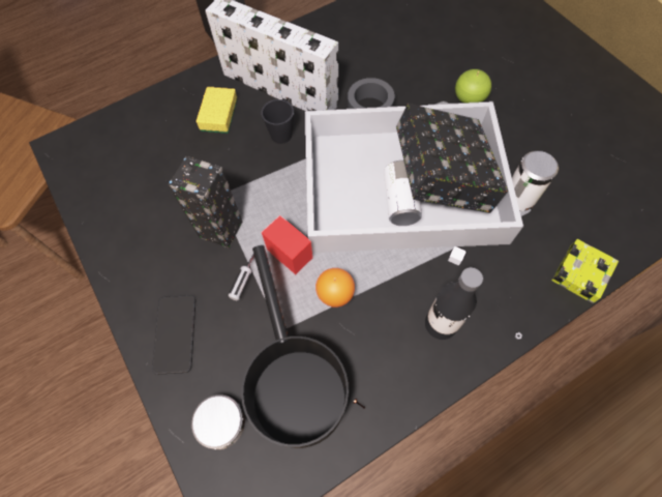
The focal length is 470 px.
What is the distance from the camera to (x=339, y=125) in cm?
104.9

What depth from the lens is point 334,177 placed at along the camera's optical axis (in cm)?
103.0

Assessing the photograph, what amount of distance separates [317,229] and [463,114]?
0.408m

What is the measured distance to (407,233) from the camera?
89.6 centimetres

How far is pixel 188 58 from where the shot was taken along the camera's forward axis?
2.325 metres

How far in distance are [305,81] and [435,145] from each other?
1.070 feet

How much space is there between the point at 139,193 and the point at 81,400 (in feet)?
3.266

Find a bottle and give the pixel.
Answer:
(453, 304)

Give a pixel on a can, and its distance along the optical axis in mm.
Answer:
(533, 178), 885 mm

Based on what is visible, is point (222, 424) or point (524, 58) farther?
point (524, 58)

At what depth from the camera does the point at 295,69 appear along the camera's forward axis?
101.3 centimetres

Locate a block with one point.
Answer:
(288, 244)

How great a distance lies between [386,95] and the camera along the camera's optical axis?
1087 millimetres

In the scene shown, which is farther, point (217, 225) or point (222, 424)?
point (217, 225)

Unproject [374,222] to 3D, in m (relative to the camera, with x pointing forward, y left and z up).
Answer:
(0.981, -0.091, 0.055)

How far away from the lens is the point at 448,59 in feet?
3.859

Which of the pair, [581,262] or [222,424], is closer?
[222,424]

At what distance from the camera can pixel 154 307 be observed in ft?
2.998

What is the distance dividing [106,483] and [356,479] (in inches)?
31.85

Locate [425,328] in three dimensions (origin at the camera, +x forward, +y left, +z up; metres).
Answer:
(0.887, -0.176, -0.149)
